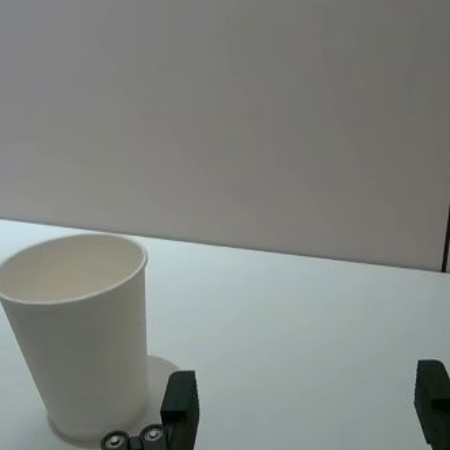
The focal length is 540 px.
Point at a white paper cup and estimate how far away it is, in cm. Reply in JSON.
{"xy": [75, 336], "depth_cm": 28.8}
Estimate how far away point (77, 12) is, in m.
0.513
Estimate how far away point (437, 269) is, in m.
0.527
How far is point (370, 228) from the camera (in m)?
0.530
